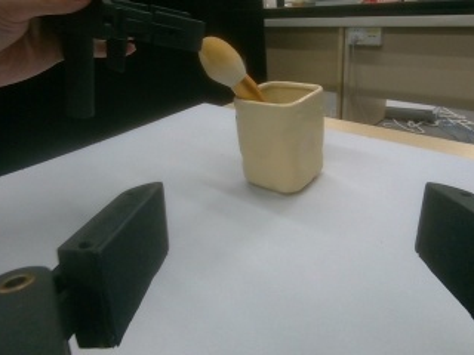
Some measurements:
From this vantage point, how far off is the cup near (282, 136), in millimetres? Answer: The camera is 329mm from the cup near (282, 136).
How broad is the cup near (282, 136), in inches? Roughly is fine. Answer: That'd be about 4in.
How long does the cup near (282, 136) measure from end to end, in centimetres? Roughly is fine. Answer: close to 14cm
